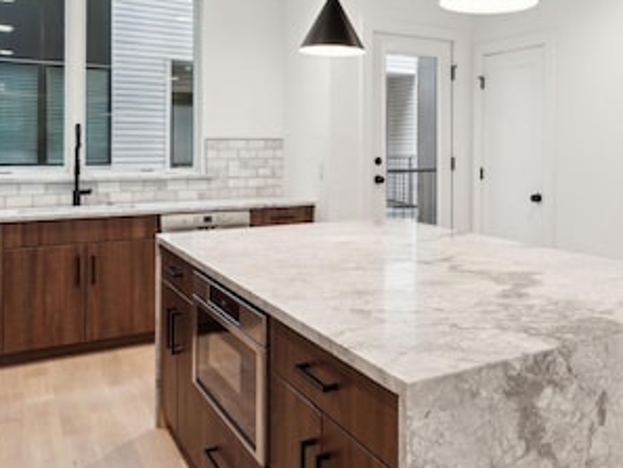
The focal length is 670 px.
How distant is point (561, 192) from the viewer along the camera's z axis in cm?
451

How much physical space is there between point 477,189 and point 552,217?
87cm

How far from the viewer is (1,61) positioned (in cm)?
489

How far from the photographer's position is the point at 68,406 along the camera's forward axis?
3.72 meters

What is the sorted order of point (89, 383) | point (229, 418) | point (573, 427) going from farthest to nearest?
point (89, 383) > point (229, 418) > point (573, 427)

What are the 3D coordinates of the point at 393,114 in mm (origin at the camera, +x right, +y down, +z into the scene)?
(640, -926, 5071)

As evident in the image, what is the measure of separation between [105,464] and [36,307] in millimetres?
1638

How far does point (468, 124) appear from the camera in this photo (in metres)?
5.29

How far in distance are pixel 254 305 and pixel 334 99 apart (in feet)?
10.1

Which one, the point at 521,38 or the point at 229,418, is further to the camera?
the point at 521,38

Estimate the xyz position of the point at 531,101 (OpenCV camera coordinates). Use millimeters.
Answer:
(1645, -985, 4740)

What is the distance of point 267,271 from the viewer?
2.19m

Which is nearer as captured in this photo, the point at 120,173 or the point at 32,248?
the point at 32,248

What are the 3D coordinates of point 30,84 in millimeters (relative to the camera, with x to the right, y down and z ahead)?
(-1907, -1056, 4960)

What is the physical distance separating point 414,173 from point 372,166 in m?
0.42

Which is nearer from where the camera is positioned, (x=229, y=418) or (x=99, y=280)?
(x=229, y=418)

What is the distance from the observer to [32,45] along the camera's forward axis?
16.2 ft

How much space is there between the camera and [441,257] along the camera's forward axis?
2.38 meters

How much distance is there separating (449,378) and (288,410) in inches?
24.5

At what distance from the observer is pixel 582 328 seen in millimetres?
1437

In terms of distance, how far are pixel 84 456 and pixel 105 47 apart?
10.2 feet

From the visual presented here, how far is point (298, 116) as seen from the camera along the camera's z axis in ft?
17.4

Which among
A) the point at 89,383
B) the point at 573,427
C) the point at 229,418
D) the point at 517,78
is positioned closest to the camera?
the point at 573,427
